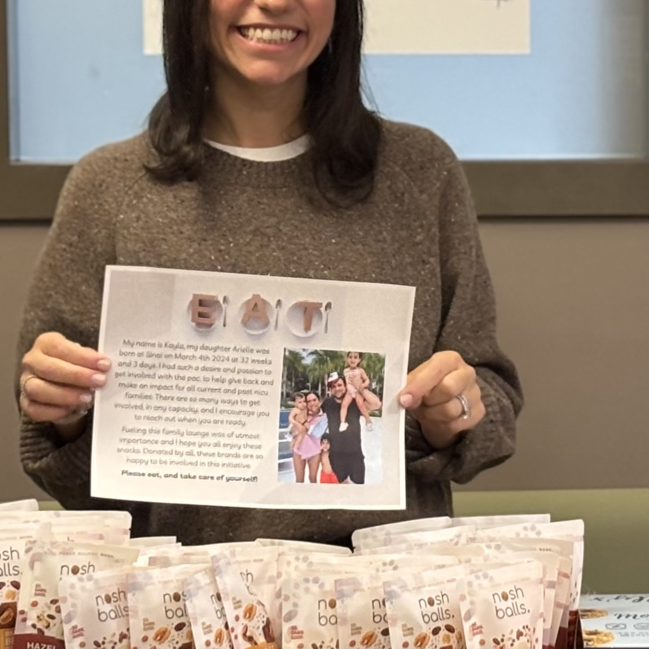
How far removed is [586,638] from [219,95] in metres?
0.99

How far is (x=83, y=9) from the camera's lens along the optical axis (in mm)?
3066

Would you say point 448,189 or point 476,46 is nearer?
point 448,189

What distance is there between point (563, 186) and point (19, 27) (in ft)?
3.40

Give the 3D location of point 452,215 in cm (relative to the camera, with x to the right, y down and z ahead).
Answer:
(17, -15, 226)

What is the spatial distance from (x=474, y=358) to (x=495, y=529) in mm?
551

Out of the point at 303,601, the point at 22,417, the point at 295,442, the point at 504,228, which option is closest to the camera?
the point at 303,601

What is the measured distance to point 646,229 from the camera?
3050 mm

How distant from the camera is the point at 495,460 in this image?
2.16 metres

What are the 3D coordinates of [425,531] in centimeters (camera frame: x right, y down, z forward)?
(11, 21, 170)

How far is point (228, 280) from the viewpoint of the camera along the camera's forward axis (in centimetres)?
195

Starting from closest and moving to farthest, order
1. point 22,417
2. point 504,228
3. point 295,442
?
point 295,442 < point 22,417 < point 504,228

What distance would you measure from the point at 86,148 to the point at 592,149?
0.94 m

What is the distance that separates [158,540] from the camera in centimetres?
164

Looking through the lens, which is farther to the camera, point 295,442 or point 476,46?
point 476,46

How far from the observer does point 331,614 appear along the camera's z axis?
151 centimetres

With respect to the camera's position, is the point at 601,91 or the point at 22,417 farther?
the point at 601,91

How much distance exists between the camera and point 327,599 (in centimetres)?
151

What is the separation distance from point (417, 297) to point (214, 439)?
1.29 ft

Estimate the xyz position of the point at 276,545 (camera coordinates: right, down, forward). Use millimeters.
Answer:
(-47, 216, 1602)

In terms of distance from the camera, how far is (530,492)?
9.54 feet

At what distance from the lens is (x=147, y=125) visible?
230 centimetres

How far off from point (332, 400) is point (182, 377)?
18 cm
